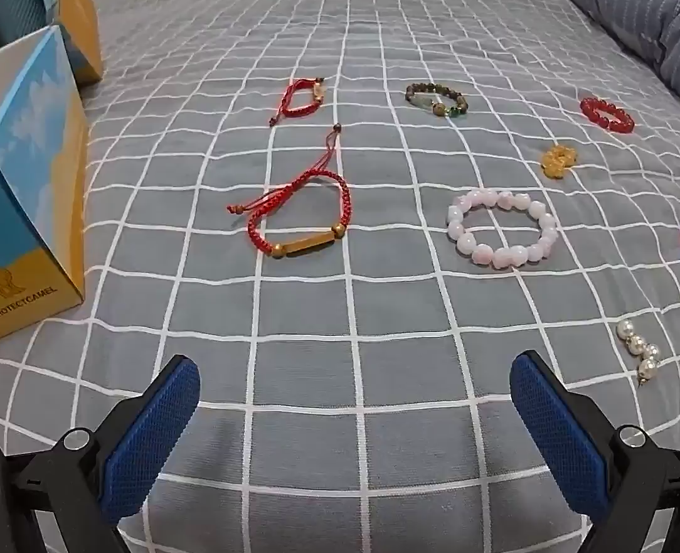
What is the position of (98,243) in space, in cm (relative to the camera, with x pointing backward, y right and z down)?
(-21.9, -16.1, -1.9)

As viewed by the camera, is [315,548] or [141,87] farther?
[141,87]

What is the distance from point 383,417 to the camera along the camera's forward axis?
6.24 inches

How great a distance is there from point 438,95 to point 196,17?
0.541m

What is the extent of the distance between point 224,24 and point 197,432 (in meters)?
0.637

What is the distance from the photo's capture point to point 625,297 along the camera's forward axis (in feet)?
0.648

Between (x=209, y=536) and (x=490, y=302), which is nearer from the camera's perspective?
(x=209, y=536)

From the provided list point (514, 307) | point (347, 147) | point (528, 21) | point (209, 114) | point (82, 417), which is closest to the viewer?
point (82, 417)

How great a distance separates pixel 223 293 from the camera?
0.204 meters

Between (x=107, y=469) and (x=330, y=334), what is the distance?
13.3cm

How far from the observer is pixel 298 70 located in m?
0.380

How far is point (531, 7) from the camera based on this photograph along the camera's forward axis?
0.677 metres

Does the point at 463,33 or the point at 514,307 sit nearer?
the point at 514,307

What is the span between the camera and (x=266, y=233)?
0.231 metres

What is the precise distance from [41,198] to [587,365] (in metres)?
0.311

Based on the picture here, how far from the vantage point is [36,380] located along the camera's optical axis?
6.34 inches

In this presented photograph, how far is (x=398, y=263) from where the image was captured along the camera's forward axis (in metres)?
0.213

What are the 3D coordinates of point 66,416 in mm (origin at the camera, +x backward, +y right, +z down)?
(-152, -140, 74)

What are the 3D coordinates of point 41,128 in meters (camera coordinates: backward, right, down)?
(-0.178, -0.192, -0.090)

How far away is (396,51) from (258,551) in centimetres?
51.7

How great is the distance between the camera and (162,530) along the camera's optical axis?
128mm

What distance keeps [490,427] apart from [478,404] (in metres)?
0.012

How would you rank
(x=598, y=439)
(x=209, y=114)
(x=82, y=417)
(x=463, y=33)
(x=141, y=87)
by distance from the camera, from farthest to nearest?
(x=463, y=33), (x=141, y=87), (x=209, y=114), (x=82, y=417), (x=598, y=439)
